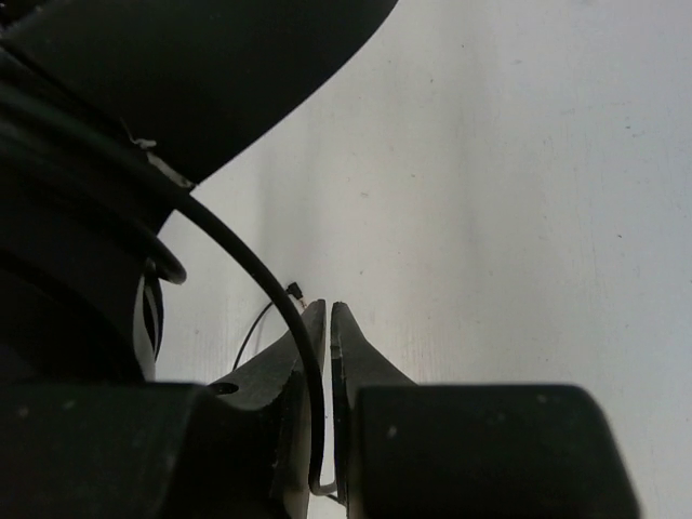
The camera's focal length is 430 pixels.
* **range to the surface at (507,31):** 39 centimetres
* **the surface at (652,411) compared to the surface at (448,101), nearer:** the surface at (652,411)
* **the surface at (508,207) z distance from camera:** 35 centimetres
